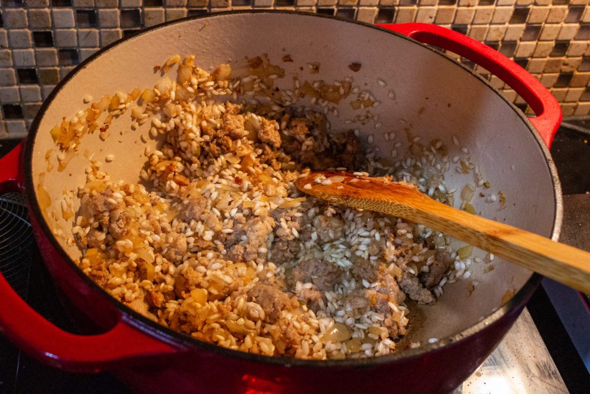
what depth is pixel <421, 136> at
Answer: 45.6 cm
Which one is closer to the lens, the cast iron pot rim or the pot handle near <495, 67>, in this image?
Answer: the cast iron pot rim
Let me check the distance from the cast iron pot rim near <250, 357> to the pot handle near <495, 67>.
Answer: 24.9 cm
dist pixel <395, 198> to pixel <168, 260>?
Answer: 14.8 cm
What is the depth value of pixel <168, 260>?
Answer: 40.6 cm
